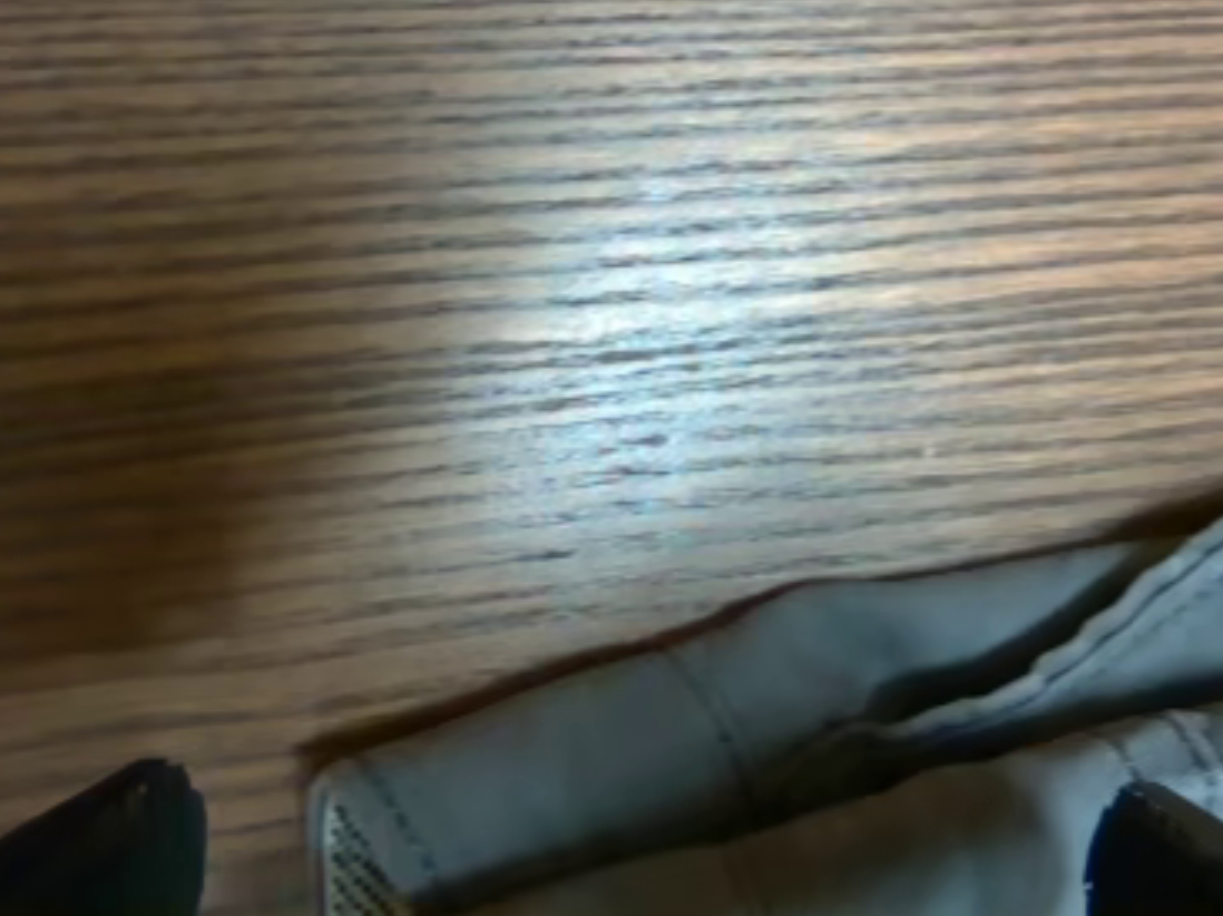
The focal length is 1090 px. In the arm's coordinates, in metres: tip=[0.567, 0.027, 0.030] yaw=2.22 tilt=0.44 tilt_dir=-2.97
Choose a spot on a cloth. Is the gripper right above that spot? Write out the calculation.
Cloth: pixel (743, 837)
Spot straight below the gripper: (590, 709)
Offset right in the image ≈ 0.017 m
Offset up in the image ≈ -0.014 m
Image right, in the arm's axes = (cos(yaw), sin(yaw)) = (cos(2.22), sin(2.22)) = (-0.605, 0.797)
Image up, in the arm's axes = (-sin(yaw), cos(yaw)) = (-0.797, -0.605)
Move = offset right × image right + offset up × image up = 0.017 × (-0.605, 0.797) + (-0.014) × (-0.797, -0.605) = (0.001, 0.022) m
New position = tip + move = (0.567, 0.027) + (0.001, 0.022) = (0.568, 0.049) m
Distance to move = √(0.001² + 0.022²) = 0.022 m
Lined up (within 0.02 m)? 0.022 ≥ 0.02, so no
